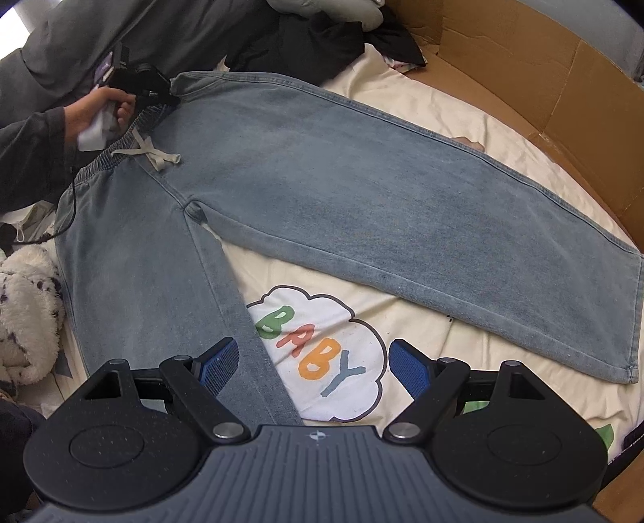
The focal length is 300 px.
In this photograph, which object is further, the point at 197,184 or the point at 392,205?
the point at 197,184

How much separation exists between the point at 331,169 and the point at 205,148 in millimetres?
214

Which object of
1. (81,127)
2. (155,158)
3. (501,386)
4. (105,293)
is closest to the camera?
(501,386)

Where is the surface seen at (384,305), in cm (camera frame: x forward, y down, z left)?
(31.0, 3.7, -7.2)

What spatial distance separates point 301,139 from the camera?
1.349ft

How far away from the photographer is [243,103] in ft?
1.457

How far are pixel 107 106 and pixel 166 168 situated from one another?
0.155 meters

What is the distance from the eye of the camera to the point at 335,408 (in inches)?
10.50

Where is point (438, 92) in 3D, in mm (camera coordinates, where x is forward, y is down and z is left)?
(430, -320, -216)

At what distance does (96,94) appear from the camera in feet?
0.918

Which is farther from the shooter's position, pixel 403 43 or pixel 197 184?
pixel 403 43

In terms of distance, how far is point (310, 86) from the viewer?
1.381ft

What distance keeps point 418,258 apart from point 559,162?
0.364m

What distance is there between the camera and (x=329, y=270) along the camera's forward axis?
331 mm

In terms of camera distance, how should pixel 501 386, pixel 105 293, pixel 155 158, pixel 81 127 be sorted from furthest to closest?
pixel 155 158 → pixel 105 293 → pixel 81 127 → pixel 501 386

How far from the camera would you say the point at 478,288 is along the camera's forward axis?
0.296 m

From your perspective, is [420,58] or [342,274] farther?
[420,58]

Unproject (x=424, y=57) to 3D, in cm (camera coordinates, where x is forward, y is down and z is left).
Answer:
(49.2, -46.5, -23.1)

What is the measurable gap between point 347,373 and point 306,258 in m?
0.137

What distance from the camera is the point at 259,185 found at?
39.0 centimetres

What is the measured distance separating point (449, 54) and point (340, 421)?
2.336 ft

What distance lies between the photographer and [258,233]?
36.0cm

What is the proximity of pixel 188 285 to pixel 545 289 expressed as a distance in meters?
0.440
